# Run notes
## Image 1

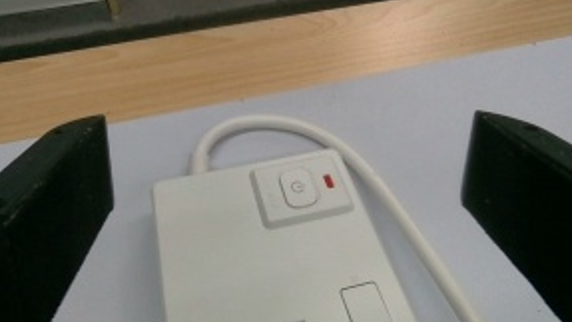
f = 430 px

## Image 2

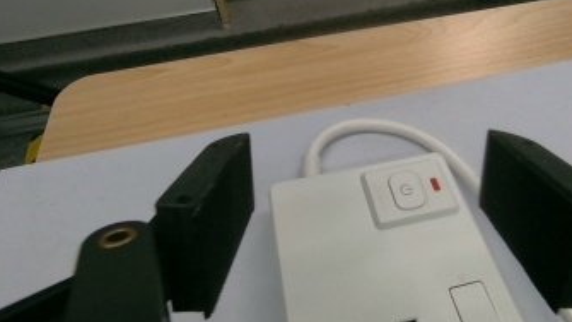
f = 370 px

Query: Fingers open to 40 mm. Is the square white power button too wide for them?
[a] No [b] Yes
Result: [a] No
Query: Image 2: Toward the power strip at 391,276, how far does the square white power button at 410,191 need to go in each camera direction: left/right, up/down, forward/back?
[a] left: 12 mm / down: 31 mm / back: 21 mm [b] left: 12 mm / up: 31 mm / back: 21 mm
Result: [a] left: 12 mm / down: 31 mm / back: 21 mm
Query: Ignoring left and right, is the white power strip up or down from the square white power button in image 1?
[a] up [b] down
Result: [b] down
